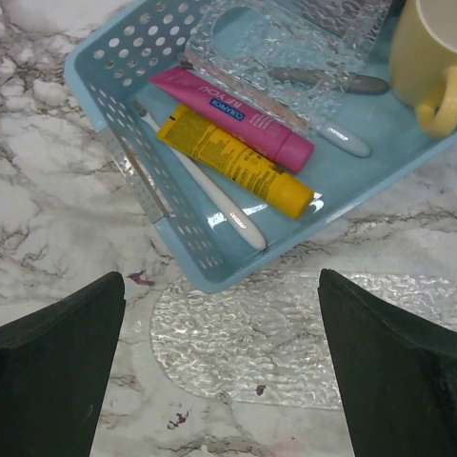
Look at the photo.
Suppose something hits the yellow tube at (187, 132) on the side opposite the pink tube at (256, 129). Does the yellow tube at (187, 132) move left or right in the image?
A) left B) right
B
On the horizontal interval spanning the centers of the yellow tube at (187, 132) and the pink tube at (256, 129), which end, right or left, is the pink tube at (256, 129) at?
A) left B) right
B
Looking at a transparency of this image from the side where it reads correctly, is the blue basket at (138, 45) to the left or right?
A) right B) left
B
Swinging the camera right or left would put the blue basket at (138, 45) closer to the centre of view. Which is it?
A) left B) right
A
